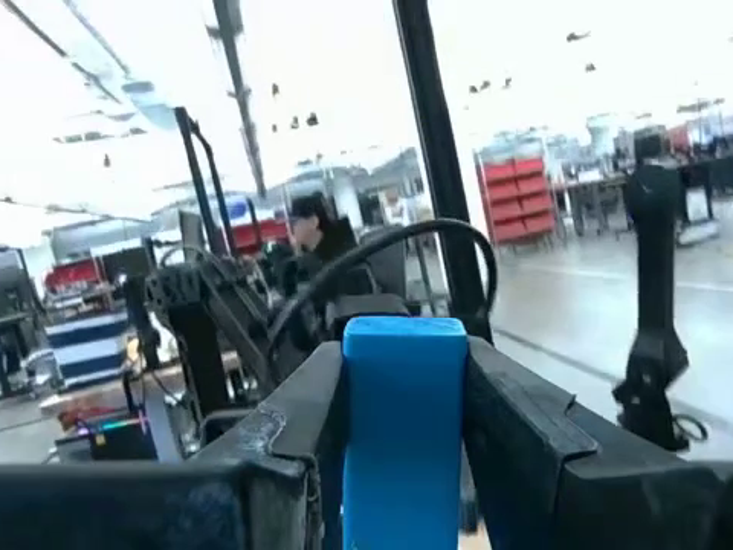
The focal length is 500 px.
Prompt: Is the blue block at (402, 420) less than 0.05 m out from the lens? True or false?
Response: False

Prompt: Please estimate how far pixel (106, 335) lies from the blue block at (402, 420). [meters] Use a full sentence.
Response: The blue block at (402, 420) lies at a distance from pixel (106, 335) of about 2.233 m.

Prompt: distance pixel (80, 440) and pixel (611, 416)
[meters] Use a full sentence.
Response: The real-world distance between pixel (80, 440) and pixel (611, 416) is approximately 2.503 m.

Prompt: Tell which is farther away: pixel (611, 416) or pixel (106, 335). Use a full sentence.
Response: Comparing how far pixel (611, 416) and pixel (106, 335) are from the camera, the farther is pixel (106, 335).

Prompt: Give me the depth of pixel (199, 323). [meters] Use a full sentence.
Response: Relative to the camera, pixel (199, 323) sits at a depth of 0.562 m.

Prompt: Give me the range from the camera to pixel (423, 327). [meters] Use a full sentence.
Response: Measured from the camera, pixel (423, 327) is 0.100 m away.

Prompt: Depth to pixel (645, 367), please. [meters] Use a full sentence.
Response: Along the camera's viewing axis, pixel (645, 367) is 0.697 m out.

